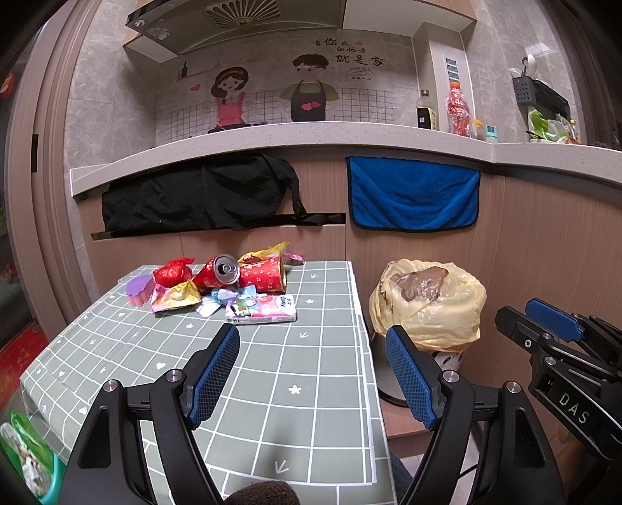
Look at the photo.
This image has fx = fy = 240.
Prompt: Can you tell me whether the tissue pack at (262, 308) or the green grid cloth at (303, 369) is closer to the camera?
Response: The green grid cloth

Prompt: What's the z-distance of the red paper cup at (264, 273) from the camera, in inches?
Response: About 17 inches

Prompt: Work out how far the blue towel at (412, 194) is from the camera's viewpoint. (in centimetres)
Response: About 51 centimetres

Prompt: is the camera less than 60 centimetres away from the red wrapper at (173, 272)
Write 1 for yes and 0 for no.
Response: 1

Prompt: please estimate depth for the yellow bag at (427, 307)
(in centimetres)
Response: About 37 centimetres

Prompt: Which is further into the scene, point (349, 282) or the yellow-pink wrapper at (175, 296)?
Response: Point (349, 282)

